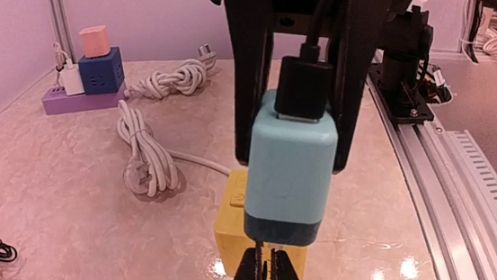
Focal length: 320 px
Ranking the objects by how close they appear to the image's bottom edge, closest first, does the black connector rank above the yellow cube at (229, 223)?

No

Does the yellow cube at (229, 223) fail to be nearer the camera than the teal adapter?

Yes

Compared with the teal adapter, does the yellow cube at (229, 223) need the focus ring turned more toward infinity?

Yes

